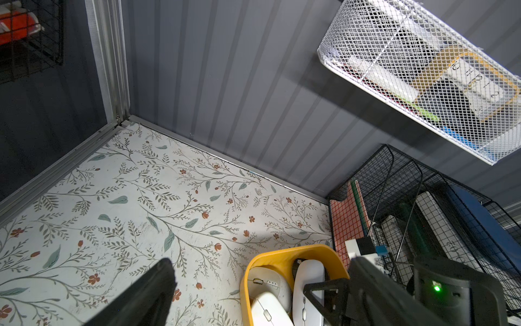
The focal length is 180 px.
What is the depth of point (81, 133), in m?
0.455
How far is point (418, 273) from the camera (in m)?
0.216
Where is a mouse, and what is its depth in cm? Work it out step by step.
Position in the image: (264, 280)
Endpoints: (247, 277), (291, 296)
Apparent span = sqrt((291 - 247)**2 + (296 - 277)**2) = 48 px
Actual span ~ 9.1 cm
Distance = focal length * actual span / apparent span = 180 * 9.1 / 48 = 34.1 cm
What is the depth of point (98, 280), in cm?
29.0
